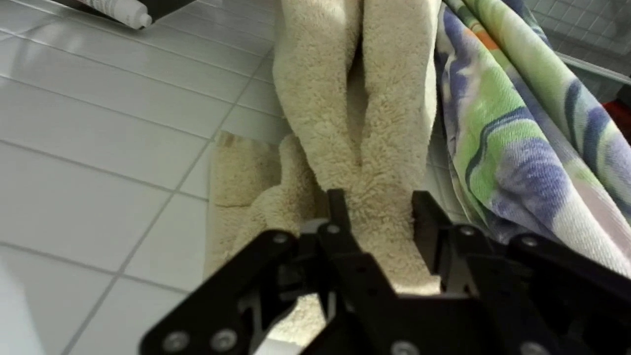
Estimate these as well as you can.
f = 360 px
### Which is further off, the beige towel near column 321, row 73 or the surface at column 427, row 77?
The surface at column 427, row 77

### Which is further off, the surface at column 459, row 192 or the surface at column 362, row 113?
The surface at column 459, row 192

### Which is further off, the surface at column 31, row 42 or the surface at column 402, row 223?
The surface at column 31, row 42

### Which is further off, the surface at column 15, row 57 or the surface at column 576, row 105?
The surface at column 15, row 57

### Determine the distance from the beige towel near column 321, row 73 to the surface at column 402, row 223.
Approx. 10.7 cm

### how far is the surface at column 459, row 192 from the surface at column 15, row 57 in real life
Approx. 41.8 cm

